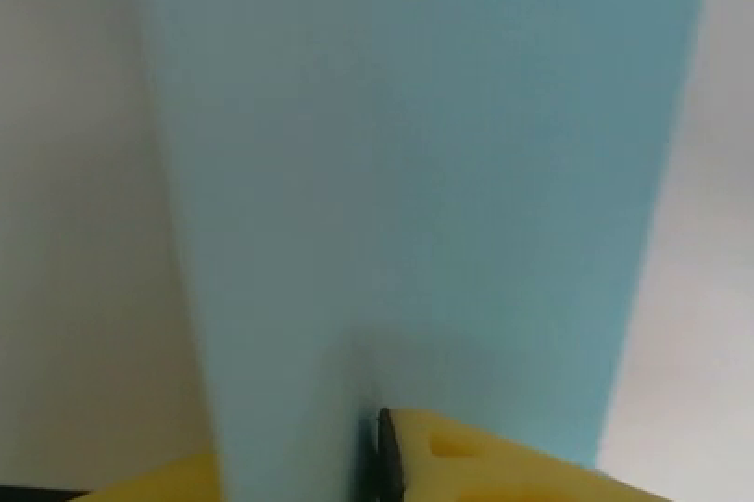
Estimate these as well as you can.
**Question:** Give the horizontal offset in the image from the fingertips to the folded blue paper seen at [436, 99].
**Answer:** 1.1 cm to the right

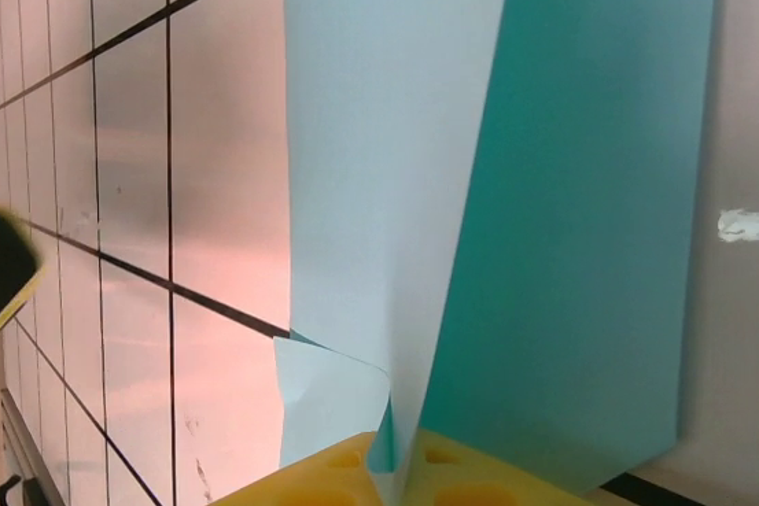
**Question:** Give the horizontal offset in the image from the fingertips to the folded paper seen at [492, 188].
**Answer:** 1.6 cm to the right

